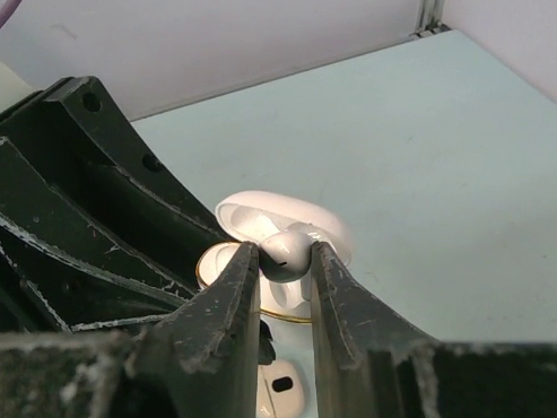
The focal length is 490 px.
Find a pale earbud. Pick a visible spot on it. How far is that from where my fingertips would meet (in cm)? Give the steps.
Where the fingertips would meet: at (285, 253), depth ≈ 14.9 cm
Pale earbud: at (285, 247), depth ≈ 14.9 cm
Ahead = object depth − fingertip depth = 14.9 − 14.9 = 0.0 cm
Right of the fingertips ≈ 0.0 cm
Down from the fingertips ≈ -0.2 cm
Total distance = √(ahead² + right² + down²) = √(0.0² + 0.0² + (-0.2)²) = 0.2 cm
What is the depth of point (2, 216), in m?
0.153
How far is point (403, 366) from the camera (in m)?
0.036
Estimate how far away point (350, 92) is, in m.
0.741
